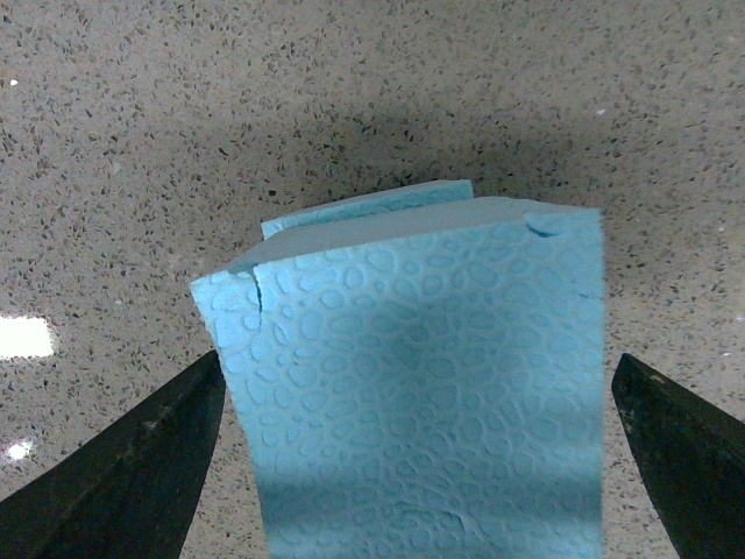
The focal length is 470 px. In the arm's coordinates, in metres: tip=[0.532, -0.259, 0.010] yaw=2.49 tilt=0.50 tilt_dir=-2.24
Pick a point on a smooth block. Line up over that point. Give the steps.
Smooth block: at (410, 352)
Going straight down, the gripper lands at: (418, 370)
Gap right in the picture ≈ -0.005 m
Gap up in the picture ≈ 0.009 m
Picture right, in the arm's axes = (cos(yaw), sin(yaw)) = (cos(2.49), sin(2.49)) = (-0.795, 0.606)
Picture up, in the arm's axes = (-sin(yaw), cos(yaw)) = (-0.606, -0.795)
Move = gap right * picture right + gap up * picture up = -0.005 * (-0.795, 0.606) + 0.009 * (-0.606, -0.795) = (-0.001, -0.010) m
New position = tip + move = (0.532, -0.259) + (-0.001, -0.010) = (0.531, -0.269) m
Distance to move = sqrt((-0.001)^2 + (-0.010)^2) = 0.010 m
Lined up before the move (within 0.02 m)? 0.010 < 0.02, so yes
